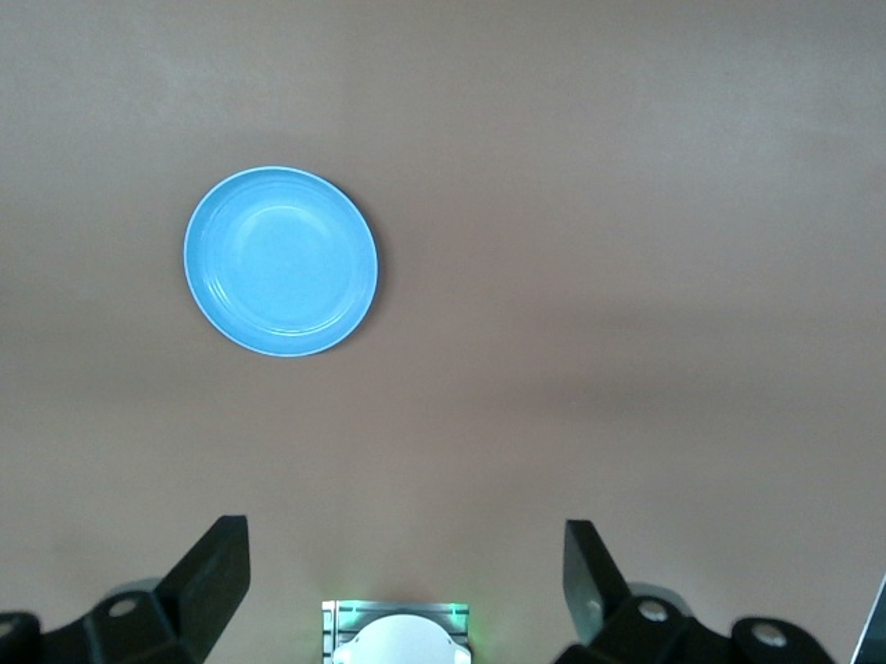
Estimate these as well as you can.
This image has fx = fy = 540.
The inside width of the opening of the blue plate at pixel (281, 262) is 18.6 cm.
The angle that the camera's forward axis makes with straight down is 16°.
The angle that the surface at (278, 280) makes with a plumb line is 88°.
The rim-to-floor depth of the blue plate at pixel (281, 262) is 1.5 cm.
